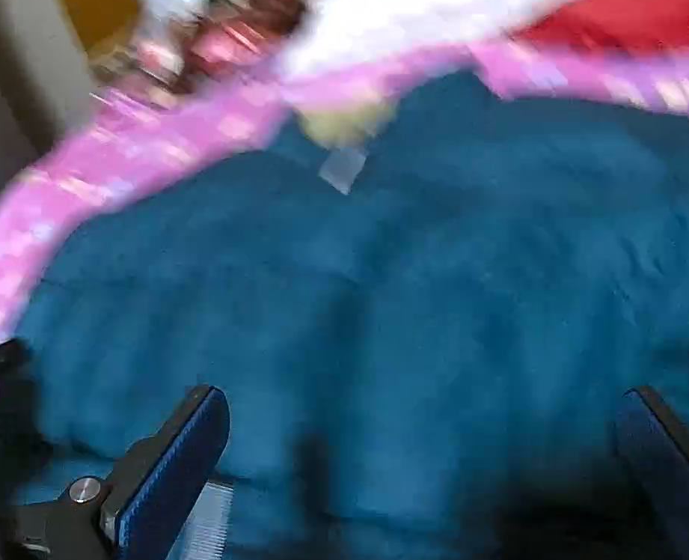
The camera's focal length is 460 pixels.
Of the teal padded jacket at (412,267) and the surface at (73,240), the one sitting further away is the surface at (73,240).
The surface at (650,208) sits 0.190 m from the camera.
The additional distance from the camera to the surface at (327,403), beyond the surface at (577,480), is 0.053 m.
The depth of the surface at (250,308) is 0.230 m.
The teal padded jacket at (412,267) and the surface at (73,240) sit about 0.282 m from each other.
